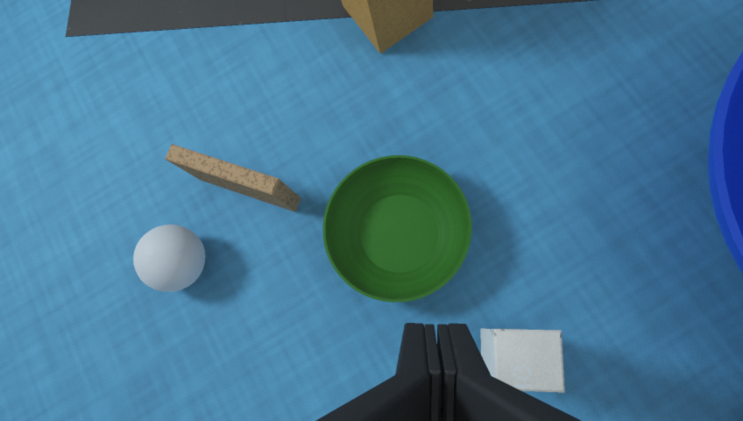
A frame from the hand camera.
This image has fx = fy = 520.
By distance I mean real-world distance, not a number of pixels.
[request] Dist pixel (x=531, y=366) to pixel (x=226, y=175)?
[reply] 7 in
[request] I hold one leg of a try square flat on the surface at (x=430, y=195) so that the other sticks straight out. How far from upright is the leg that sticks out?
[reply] 40 deg
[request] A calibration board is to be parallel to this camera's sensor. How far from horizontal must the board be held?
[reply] 15 deg
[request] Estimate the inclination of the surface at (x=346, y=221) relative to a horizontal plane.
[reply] 43 deg
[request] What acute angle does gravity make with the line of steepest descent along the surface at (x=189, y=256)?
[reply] 28 deg
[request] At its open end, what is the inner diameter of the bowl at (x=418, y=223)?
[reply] 3 in
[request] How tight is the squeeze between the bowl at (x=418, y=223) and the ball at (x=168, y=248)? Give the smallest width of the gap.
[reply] 3 in
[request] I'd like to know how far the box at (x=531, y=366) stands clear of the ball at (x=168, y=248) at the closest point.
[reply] 7 in
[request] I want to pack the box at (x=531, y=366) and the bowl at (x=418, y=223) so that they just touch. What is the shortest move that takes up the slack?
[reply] 1 in
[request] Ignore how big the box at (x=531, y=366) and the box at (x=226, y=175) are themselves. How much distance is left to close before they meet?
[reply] 5 in
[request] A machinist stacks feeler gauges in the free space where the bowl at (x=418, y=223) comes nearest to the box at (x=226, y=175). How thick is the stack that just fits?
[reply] 1 in
